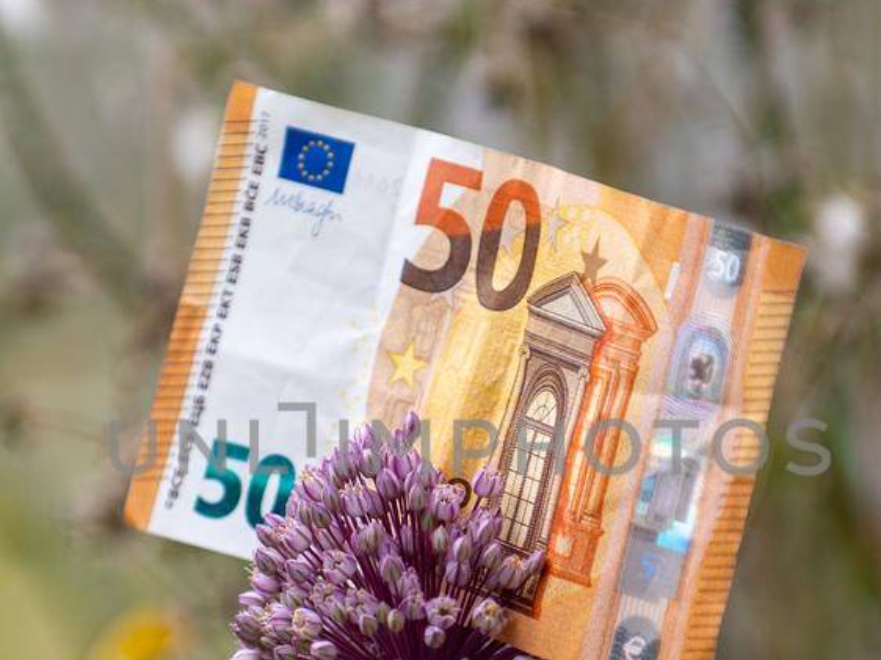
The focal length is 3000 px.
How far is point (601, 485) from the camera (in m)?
0.479
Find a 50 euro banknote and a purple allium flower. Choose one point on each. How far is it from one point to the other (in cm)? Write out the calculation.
50 euro banknote: at (483, 367), depth ≈ 48.4 cm
Purple allium flower: at (402, 643), depth ≈ 46.9 cm
Offset across the image ≈ 4.5 cm
Depth offset = 48.4 − 46.9 = 1.5 cm
Straight-line distance = √(offset across the image² + depth offset²) = √(4.5² + 1.5²) = 4.7 cm
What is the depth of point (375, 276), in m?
0.492
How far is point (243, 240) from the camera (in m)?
0.497
